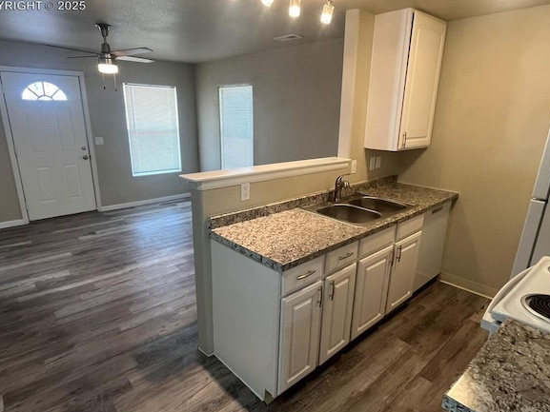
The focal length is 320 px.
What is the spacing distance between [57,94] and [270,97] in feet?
10.1

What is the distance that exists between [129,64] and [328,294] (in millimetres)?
4992

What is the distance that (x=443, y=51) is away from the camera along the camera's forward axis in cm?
282

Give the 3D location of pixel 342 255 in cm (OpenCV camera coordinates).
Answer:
(40, 29, 189)

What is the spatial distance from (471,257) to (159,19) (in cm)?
360

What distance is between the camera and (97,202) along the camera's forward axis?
524 centimetres

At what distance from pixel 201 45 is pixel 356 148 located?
2.55 metres

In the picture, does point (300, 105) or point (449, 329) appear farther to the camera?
point (300, 105)

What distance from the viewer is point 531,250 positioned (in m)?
2.10

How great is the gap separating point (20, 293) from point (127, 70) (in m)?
3.68

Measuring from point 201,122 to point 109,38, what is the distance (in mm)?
2499

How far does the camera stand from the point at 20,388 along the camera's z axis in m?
1.94

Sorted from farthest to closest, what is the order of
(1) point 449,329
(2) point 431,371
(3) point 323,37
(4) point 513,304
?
1. (3) point 323,37
2. (1) point 449,329
3. (2) point 431,371
4. (4) point 513,304

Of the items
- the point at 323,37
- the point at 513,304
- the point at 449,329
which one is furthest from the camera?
the point at 323,37

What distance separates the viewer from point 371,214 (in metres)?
2.51

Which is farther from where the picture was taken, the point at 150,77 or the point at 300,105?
the point at 150,77

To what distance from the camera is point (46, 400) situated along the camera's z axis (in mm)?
1870

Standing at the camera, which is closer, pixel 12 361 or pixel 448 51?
pixel 12 361

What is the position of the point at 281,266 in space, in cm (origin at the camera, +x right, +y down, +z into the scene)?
(3, 29, 154)

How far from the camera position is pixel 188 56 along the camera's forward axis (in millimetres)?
4990

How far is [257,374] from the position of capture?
1864mm

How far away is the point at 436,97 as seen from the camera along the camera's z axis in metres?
2.92

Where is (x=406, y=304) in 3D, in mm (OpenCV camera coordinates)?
(1153, 869, 2815)
